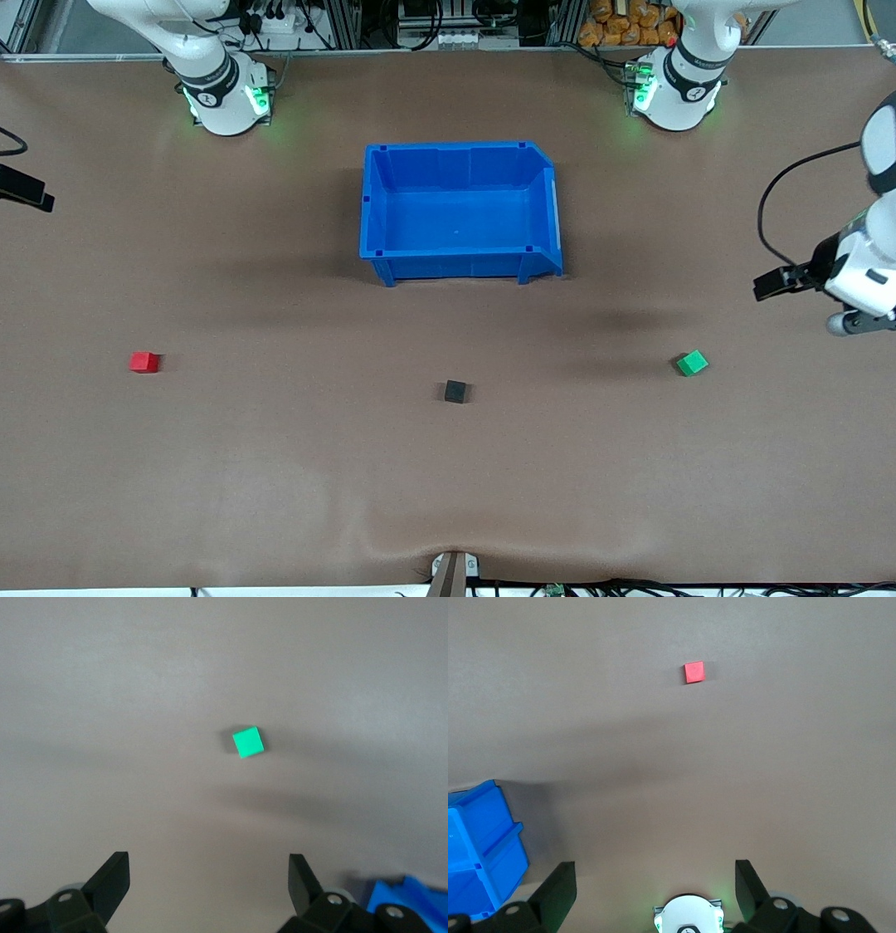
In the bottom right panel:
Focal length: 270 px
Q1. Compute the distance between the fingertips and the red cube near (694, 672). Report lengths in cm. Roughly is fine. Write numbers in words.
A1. Forty-three centimetres

